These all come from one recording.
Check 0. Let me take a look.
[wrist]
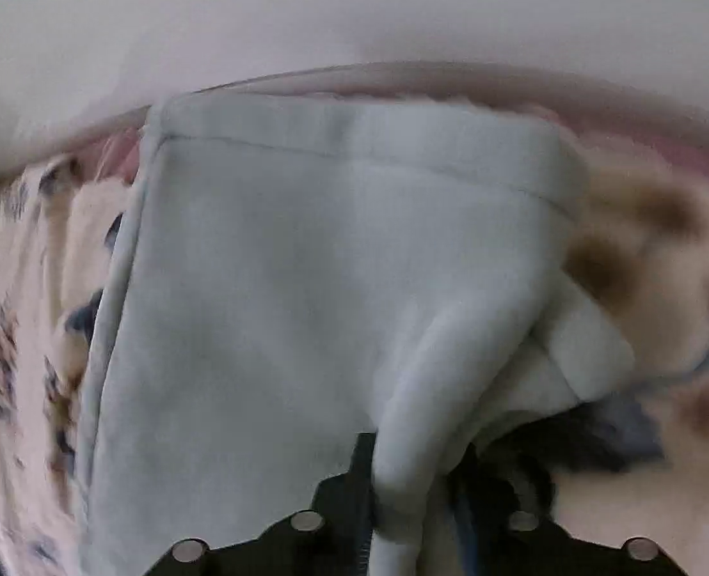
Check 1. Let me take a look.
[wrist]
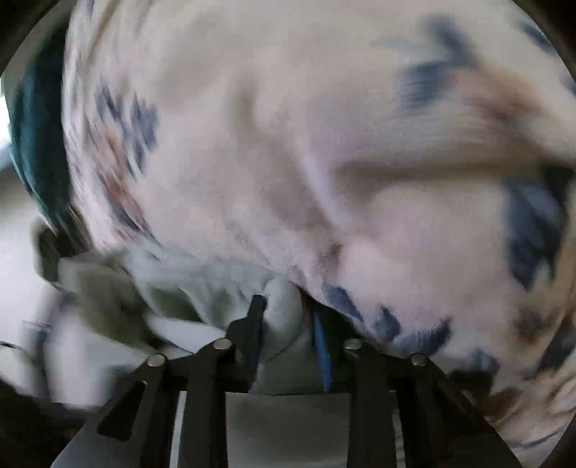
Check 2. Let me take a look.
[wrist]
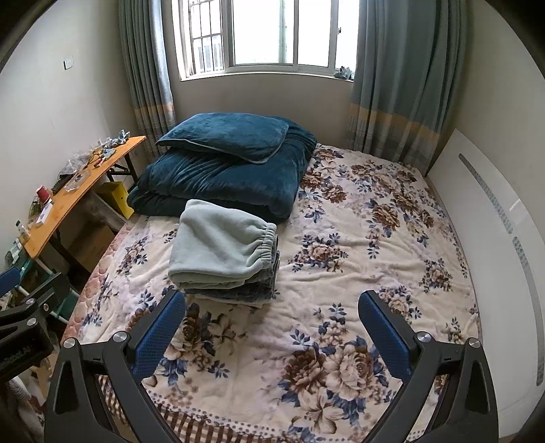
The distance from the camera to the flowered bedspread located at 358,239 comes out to 84 cm.
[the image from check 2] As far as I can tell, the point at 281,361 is 54 cm from the camera.
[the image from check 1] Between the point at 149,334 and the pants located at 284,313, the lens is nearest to the pants located at 284,313.
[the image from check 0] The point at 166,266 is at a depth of 14 cm.
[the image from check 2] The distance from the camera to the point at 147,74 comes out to 117 cm.
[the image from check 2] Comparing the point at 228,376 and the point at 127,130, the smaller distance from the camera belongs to the point at 228,376.
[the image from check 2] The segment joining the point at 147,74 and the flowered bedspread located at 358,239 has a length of 202 cm.
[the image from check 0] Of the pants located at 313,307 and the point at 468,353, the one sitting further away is the pants located at 313,307.
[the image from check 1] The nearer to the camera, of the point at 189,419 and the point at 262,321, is the point at 189,419.
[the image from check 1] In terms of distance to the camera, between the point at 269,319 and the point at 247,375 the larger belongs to the point at 269,319.
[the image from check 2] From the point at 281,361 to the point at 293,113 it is 161 cm.
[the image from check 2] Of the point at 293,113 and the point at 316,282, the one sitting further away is the point at 293,113.
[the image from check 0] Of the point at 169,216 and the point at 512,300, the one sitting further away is the point at 169,216.
